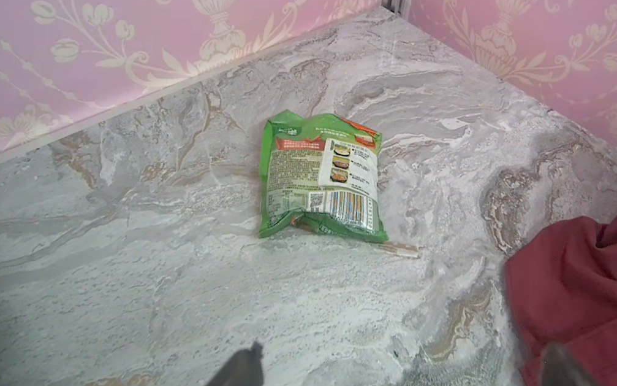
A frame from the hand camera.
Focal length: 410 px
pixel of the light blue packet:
not in view
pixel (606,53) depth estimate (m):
0.46
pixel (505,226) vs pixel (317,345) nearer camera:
pixel (317,345)
